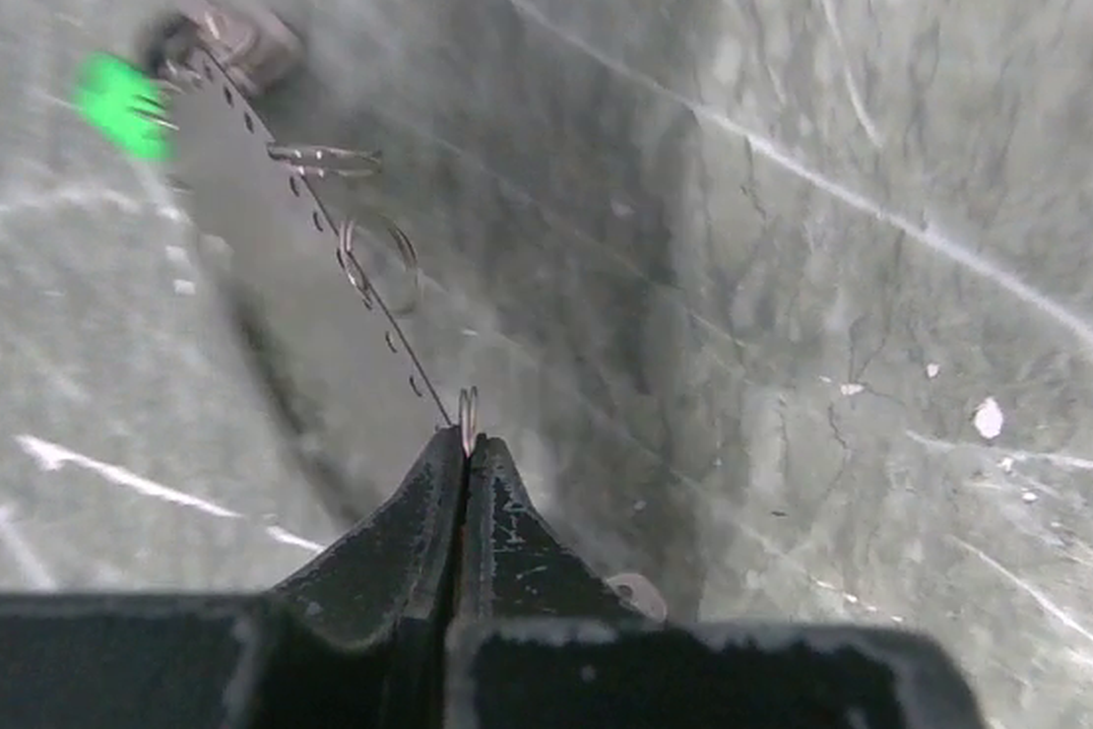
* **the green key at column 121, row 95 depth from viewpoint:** 26.2 centimeters
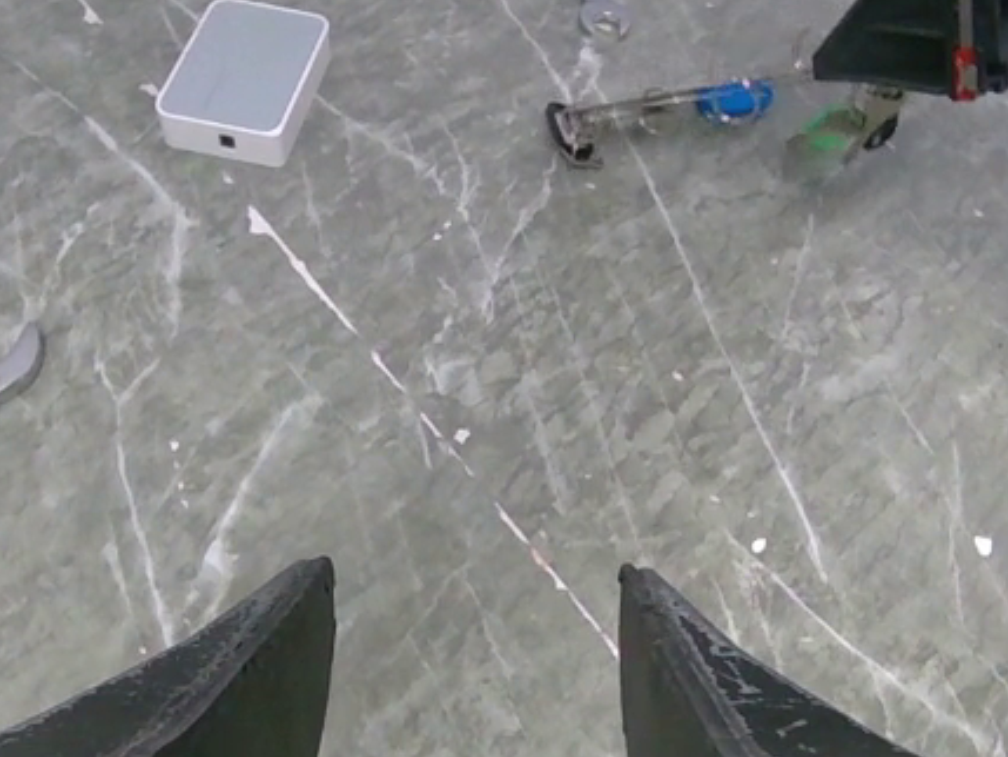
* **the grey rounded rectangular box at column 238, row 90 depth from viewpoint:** 54.0 centimeters
